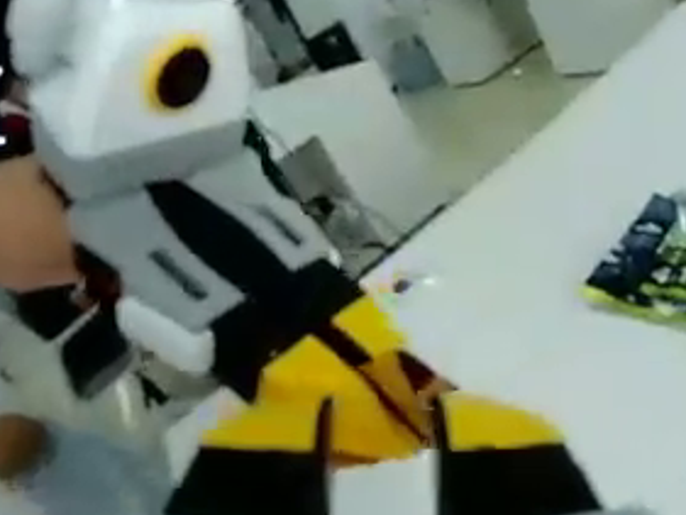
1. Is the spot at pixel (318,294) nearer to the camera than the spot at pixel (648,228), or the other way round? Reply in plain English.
Going with the spot at pixel (318,294).
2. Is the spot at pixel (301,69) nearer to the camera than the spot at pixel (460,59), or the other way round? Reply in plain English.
Going with the spot at pixel (460,59).
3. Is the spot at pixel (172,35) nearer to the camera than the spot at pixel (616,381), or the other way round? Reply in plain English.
Going with the spot at pixel (172,35).
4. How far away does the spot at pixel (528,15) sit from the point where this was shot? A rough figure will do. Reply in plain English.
I'd say 3.43 m.
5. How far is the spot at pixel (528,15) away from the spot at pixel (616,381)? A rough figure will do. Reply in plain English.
It's about 3.88 m.
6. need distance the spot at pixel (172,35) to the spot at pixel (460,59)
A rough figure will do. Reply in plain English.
Roughly 3.74 m.
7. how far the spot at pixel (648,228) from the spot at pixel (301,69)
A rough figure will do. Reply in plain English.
roughly 4.92 m
